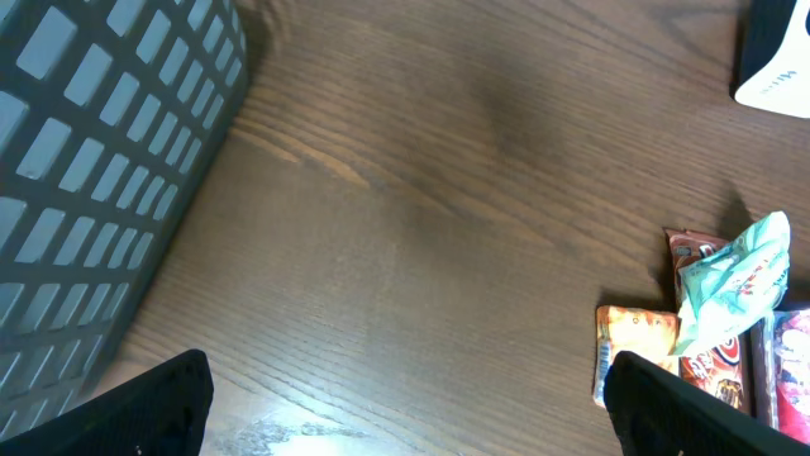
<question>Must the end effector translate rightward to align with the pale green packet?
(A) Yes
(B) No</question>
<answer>A</answer>
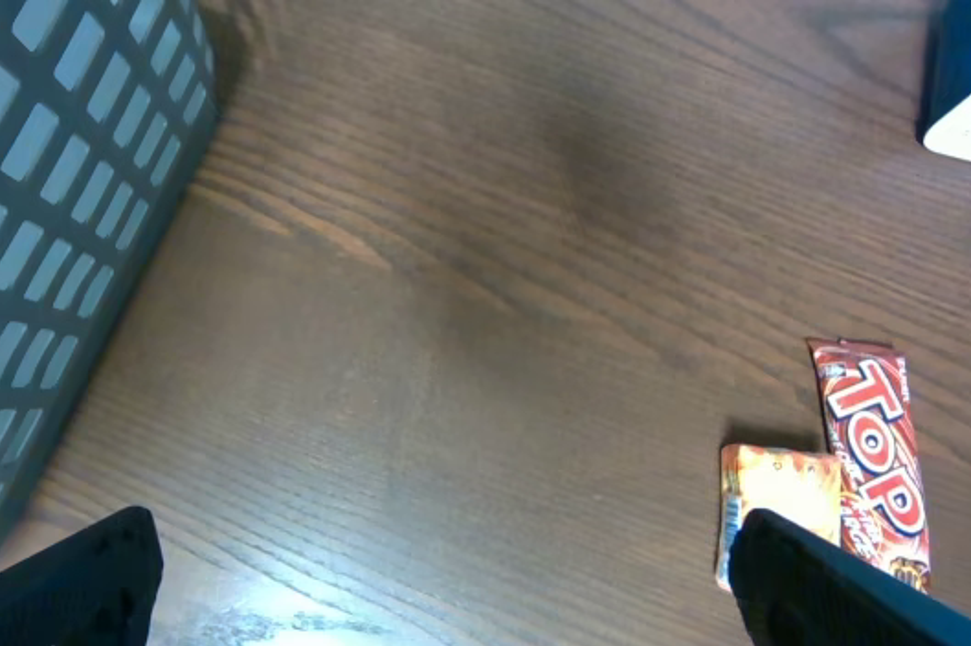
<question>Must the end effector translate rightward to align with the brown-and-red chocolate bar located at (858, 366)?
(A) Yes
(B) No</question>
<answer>A</answer>
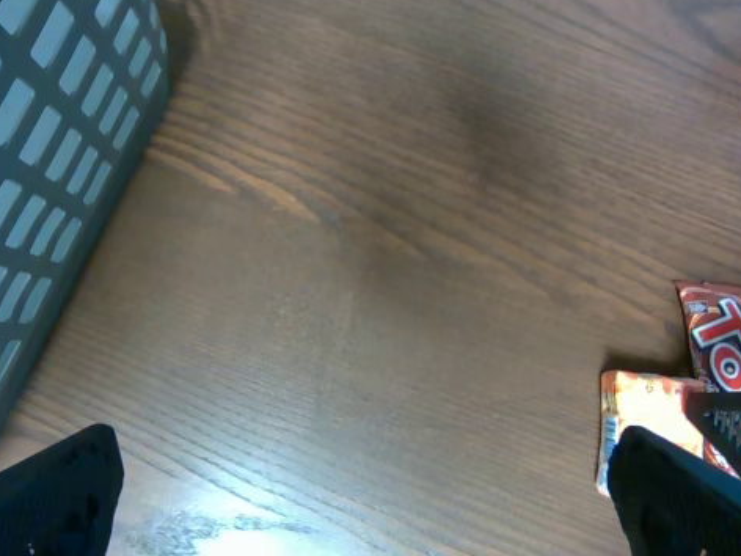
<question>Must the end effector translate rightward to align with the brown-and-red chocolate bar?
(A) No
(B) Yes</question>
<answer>B</answer>
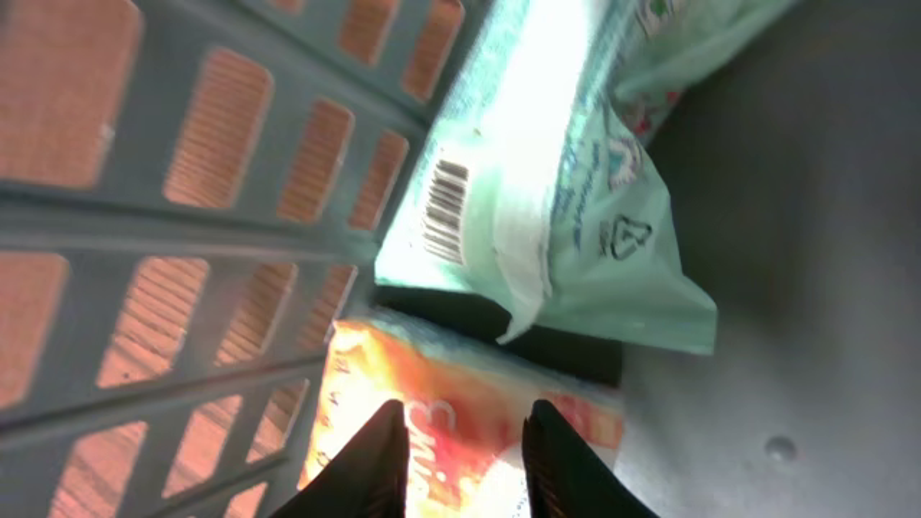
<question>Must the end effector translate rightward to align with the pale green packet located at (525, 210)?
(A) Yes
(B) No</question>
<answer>A</answer>
